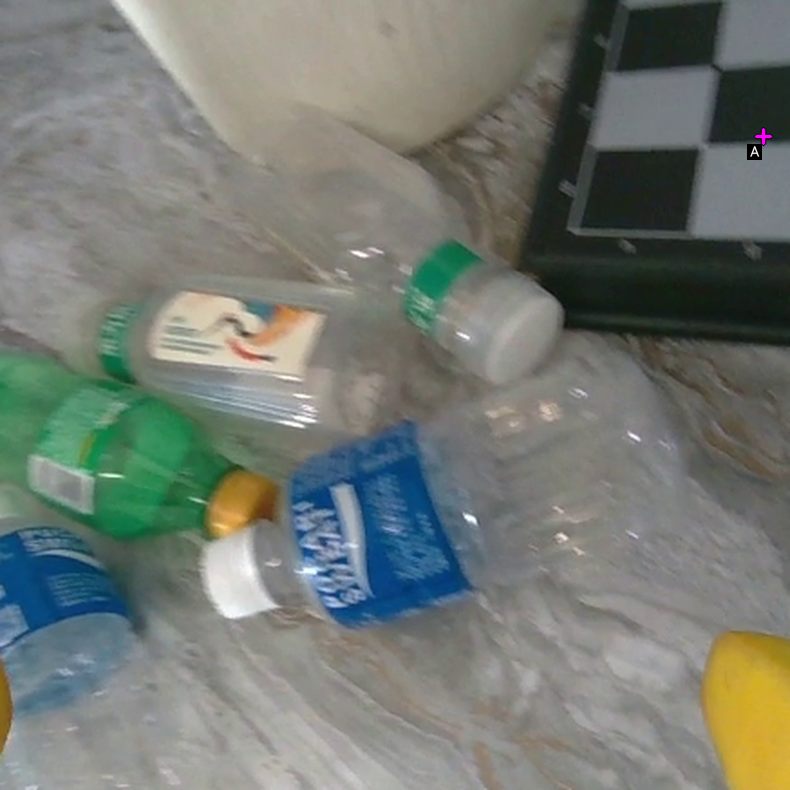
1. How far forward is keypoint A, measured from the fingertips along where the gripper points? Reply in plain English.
Approx. 19.8 cm.
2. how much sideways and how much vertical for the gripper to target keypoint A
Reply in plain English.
Translate 14.9 cm to the right and 5.2 cm up.
